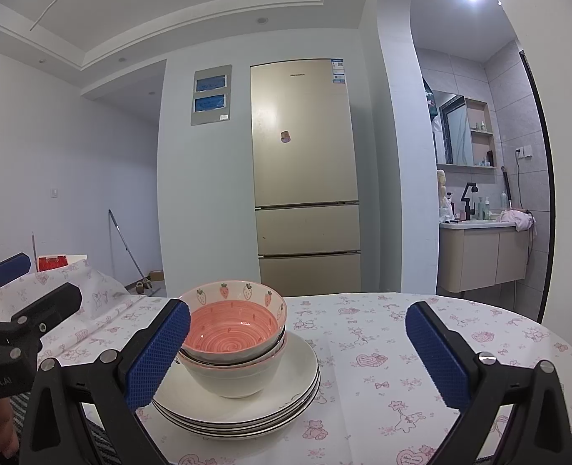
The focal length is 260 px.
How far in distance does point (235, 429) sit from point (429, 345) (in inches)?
7.37

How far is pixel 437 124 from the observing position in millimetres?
1366

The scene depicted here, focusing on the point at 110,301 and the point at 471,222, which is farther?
the point at 471,222

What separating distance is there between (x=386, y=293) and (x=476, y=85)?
2243 mm

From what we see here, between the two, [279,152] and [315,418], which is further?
[279,152]

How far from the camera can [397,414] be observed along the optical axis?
0.204 m

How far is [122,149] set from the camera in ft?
9.275

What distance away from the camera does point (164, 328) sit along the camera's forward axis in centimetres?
8.2

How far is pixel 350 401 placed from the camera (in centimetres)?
24.2

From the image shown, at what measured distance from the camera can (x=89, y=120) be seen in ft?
6.996

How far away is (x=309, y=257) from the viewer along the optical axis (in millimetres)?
1278

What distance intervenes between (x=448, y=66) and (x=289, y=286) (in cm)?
221.6

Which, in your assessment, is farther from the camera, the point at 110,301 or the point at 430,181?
the point at 430,181

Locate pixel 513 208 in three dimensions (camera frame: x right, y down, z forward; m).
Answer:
(1.879, -0.194, 1.490)

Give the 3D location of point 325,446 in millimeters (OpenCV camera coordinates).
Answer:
(35, 202, 177)

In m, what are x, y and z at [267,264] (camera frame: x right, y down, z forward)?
(-0.093, 0.163, 1.302)

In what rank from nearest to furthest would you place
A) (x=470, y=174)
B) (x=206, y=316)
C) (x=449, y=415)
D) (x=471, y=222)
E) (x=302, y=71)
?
1. (x=449, y=415)
2. (x=206, y=316)
3. (x=302, y=71)
4. (x=471, y=222)
5. (x=470, y=174)

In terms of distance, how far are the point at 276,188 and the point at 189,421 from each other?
1165 millimetres

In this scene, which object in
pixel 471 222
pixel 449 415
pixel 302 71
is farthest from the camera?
pixel 471 222

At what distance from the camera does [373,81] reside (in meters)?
1.513

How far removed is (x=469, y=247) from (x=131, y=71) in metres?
3.185

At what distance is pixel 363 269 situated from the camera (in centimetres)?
179.5

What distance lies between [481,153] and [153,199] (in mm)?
4192
